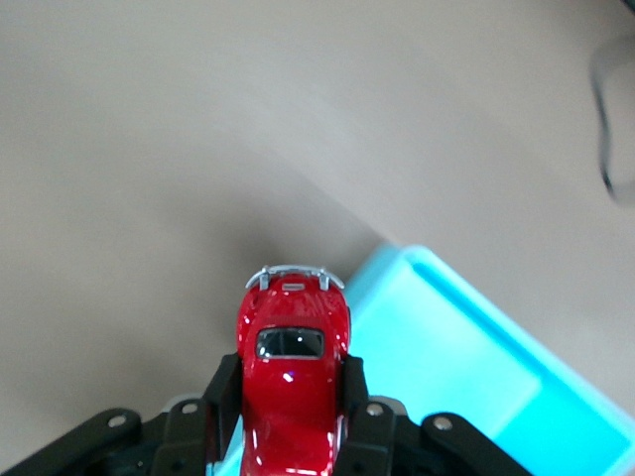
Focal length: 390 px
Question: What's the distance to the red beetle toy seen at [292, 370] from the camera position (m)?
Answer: 0.135 m

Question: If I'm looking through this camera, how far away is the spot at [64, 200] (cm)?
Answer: 34.1 cm

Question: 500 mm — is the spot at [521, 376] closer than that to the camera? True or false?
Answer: true

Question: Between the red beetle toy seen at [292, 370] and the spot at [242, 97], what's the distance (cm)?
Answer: 26.9 cm

